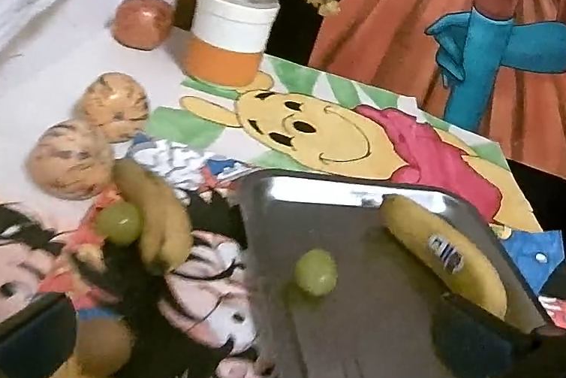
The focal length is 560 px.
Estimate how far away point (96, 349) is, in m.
0.234
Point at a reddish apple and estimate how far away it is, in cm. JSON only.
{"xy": [141, 20], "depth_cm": 57.7}
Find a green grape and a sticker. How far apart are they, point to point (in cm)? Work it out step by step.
Green grape: pixel (316, 270), depth ≈ 32.9 cm
Sticker: pixel (444, 255), depth ≈ 36.2 cm
Offset across the image ≈ 9.3 cm
Depth offset = 36.2 - 32.9 = 3.3 cm
Straight-line distance = sqrt(offset across the image^2 + depth offset^2) = sqrt(9.3^2 + 3.3^2) = 9.9 cm
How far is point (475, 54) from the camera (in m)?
0.826
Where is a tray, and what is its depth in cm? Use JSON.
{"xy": [398, 364], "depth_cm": 29.8}
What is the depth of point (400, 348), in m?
0.309
